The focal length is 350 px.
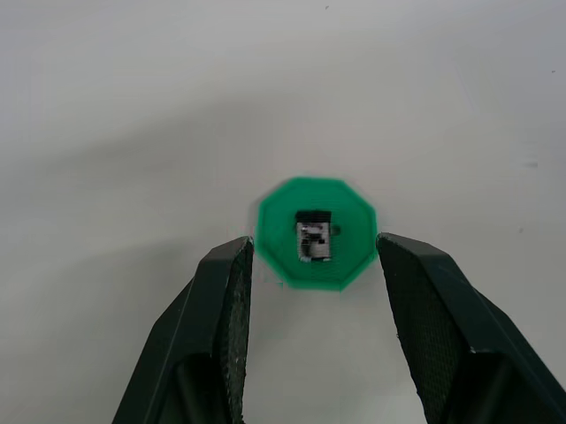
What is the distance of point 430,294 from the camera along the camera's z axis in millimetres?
68

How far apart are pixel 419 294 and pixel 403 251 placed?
12mm

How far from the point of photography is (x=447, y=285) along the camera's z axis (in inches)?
2.60

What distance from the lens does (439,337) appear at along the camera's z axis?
0.211 ft

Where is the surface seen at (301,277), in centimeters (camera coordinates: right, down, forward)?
(0.7, 2.4, 12.7)

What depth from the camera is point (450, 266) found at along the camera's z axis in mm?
71

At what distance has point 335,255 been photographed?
131mm

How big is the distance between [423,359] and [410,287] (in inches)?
0.59

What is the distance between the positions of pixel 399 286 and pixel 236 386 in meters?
0.04

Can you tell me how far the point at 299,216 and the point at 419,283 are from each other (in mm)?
70

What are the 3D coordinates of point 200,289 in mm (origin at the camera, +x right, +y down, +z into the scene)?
(-16, 15, 68)

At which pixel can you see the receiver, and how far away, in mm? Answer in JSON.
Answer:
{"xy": [313, 241], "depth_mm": 132}

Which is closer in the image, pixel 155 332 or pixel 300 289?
pixel 155 332

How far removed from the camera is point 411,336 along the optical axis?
3.05 inches

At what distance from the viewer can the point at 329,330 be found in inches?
4.42

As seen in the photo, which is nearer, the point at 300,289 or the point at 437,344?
the point at 437,344

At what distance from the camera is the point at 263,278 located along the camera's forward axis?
0.13 meters
